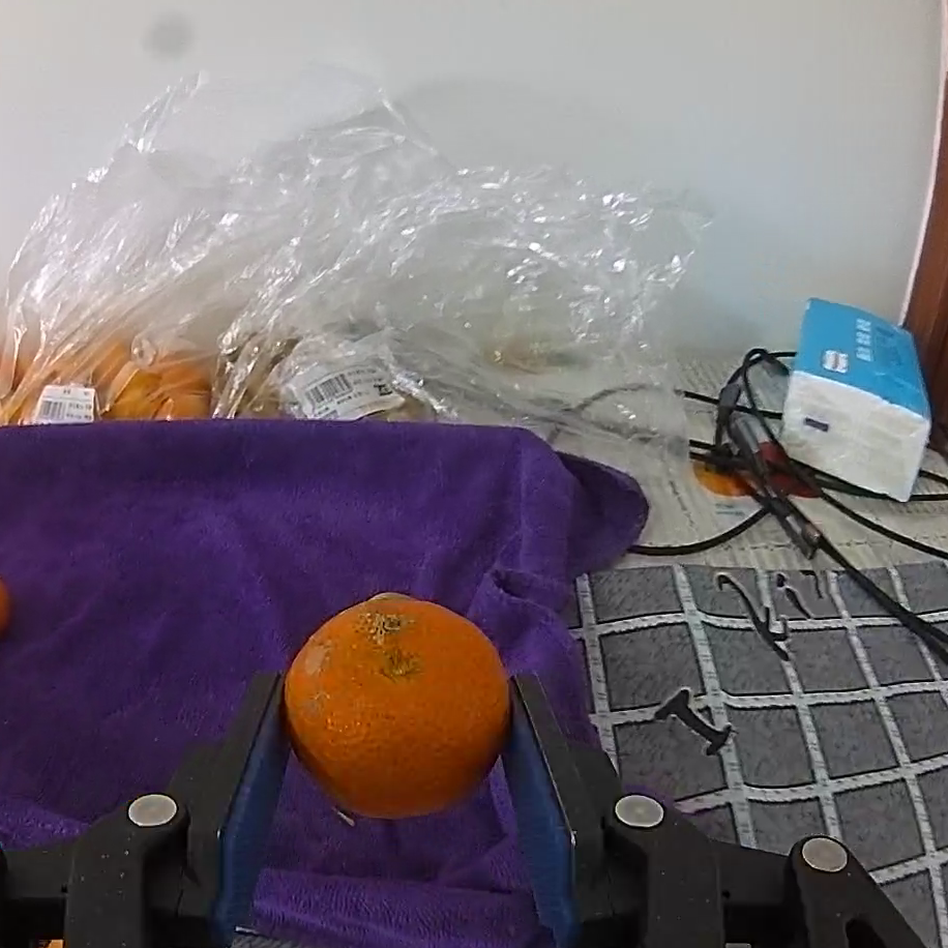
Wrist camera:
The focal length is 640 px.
[request] Suppose a robot drags the blue-and-white box near (x=857, y=404) a little to the left. Relative to the image, is that toward the centre or away from the centre?
[reply] toward the centre
[request] From the middle of the image, which direction, right or left, should a sideways sweep go so that it reaches the border having never met the blue-and-white box near (x=857, y=404)?
[reply] left
[request] Is there more horizontal room between the purple towel near (x=167, y=563) and the right edge of the photo than between it and the left edge?
[reply] yes
